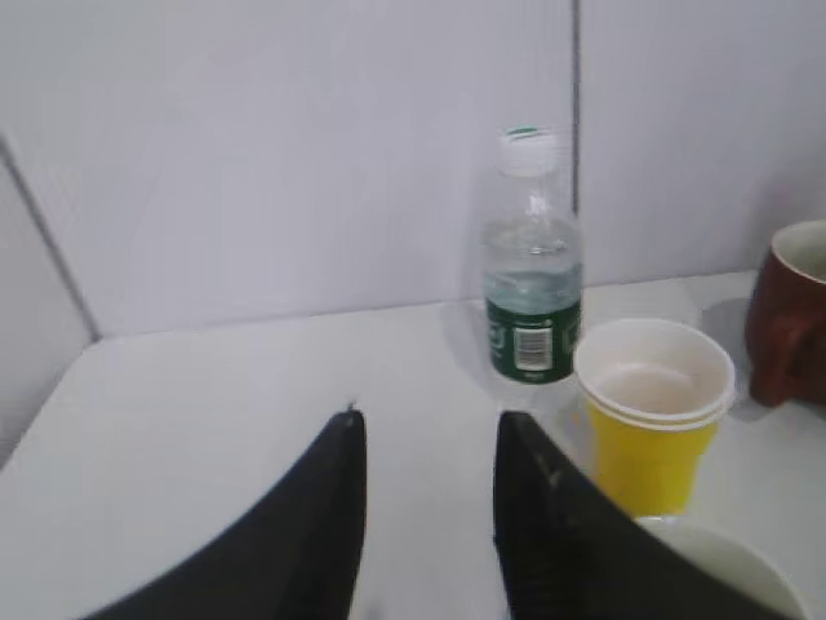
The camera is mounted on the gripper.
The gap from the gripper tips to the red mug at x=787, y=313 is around 31 cm.
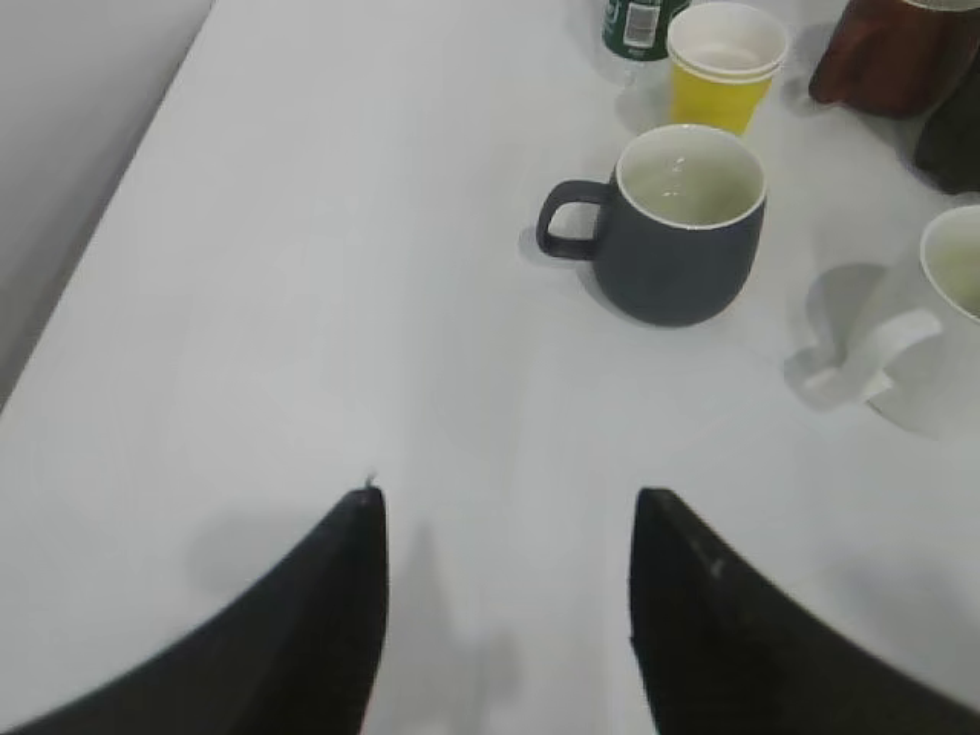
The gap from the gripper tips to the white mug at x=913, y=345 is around 30 cm.
